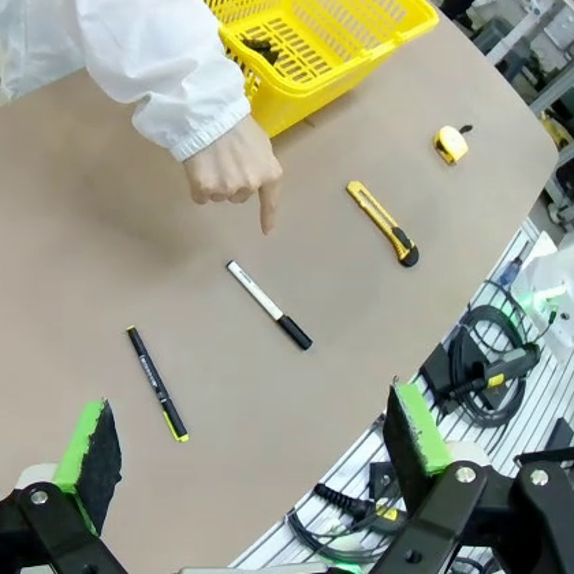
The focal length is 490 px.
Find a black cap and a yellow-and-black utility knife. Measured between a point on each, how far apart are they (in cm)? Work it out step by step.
Black cap: at (294, 332), depth ≈ 56.4 cm
Yellow-and-black utility knife: at (383, 220), depth ≈ 66.0 cm
Difference in the image plane ≈ 19.7 cm
Depth difference = 66.0 - 56.4 = 9.6 cm
Total distance = sqrt(difference in the image plane^2 + depth difference^2) = sqrt(19.7^2 + 9.6^2) = 21.9 cm
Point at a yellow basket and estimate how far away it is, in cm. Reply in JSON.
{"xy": [306, 7], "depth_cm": 73.2}
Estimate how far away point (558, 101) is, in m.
2.210
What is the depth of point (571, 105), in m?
2.152
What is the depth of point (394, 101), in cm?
77.4
